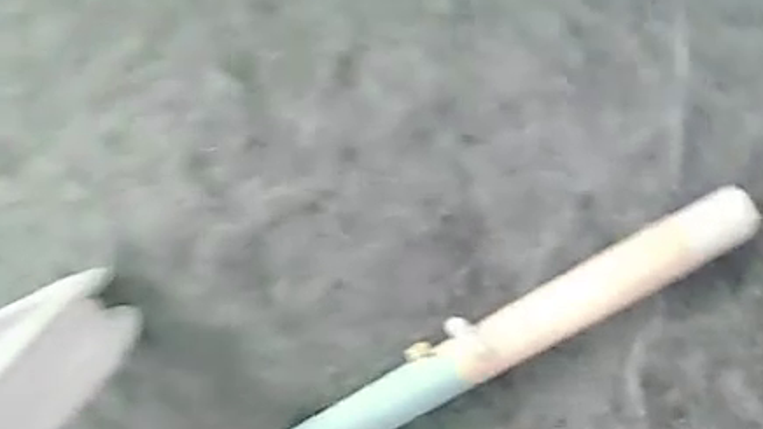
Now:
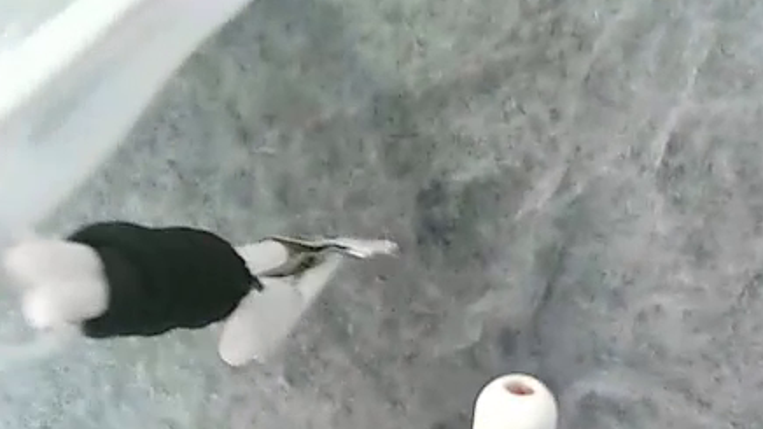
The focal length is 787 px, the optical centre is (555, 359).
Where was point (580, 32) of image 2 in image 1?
[506, 282]
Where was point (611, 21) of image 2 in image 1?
[538, 259]
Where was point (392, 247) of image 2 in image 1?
out of view
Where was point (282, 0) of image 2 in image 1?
[172, 343]
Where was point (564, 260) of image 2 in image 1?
out of view
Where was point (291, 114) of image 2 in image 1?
out of view
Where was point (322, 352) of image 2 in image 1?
out of view
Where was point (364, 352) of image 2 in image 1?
out of view
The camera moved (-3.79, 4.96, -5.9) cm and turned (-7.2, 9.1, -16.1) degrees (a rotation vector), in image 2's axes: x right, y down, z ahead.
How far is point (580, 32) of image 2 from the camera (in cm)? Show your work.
Same point in image 1: (506, 282)
Lens distortion: small
With the camera's turn undone = (506, 282) rotated by (7.2, -9.1, 16.1) degrees = (416, 150)
Shift in x = 416 - 580 = -164 px
Pixels from centre = 416 - 555 = -139 px
Depth = (focal length * move right - pixels from centre * move ahead) / shift = (787 * (-3.79) - (-139) * (-5.9)) / (-164) = (-2982.73 - 820.1) / (-164) = -3802.83 / (-164) = 23.2 cm
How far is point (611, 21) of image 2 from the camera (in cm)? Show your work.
Same point in image 1: (538, 259)
Lens distortion: small
With the camera's turn undone = (538, 259) rotated by (7.2, -9.1, 16.1) degrees = (455, 137)
Shift in x = 455 - 611 = -156 px
Pixels from centre = 455 - 555 = -100 px
Depth = (focal length * move right - pixels from centre * move ahead) / shift = (787 * (-3.79) - (-100) * (-5.9)) / (-156) = (-2982.73 - 590) / (-156) = -3572.73 / (-156) = 22.9 cm
